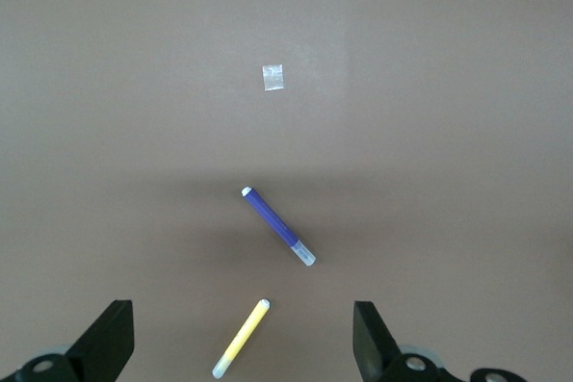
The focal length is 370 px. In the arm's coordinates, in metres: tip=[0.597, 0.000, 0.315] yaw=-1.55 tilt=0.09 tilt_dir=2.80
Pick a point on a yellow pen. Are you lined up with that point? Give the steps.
Yellow pen: at (261, 308)
Going straight down, the gripper lands at: (267, 175)
Gap right in the image ≈ -0.011 m
Gap up in the image ≈ -0.180 m
Image right, in the arm's axes = (cos(yaw), sin(yaw)) = (cos(-1.55), sin(-1.55)) = (0.021, -1.000)
Image up, in the arm's axes = (-sin(yaw), cos(yaw)) = (1.000, 0.021)
Move = gap right × image right + gap up × image up = -0.011 × (0.021, -1.000) + (-0.180) × (1.000, 0.021) = (-0.180, 0.007) m
Goal = tip + move = (0.597, 0.000) + (-0.180, 0.007) = (0.417, 0.007) m
Distance to move = √((-0.180)² + 0.007²) = 0.180 m
Lined up (within 0.02 m)? 0.180 ≥ 0.02, so no
